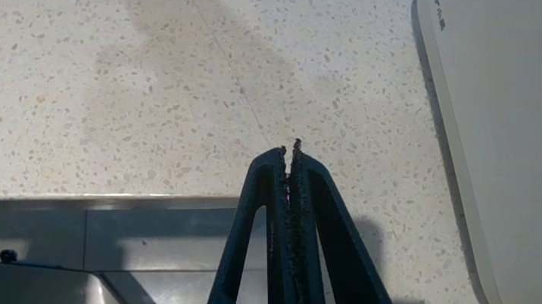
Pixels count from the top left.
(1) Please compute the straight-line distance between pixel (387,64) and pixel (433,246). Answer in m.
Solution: 0.116
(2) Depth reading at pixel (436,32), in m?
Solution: 0.296
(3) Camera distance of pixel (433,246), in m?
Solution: 0.289
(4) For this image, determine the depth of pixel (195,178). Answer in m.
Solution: 0.284
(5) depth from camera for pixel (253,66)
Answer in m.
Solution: 0.309
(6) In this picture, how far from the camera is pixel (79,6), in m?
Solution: 0.309
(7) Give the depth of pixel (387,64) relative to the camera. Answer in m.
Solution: 0.319
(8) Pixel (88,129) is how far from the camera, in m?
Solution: 0.286
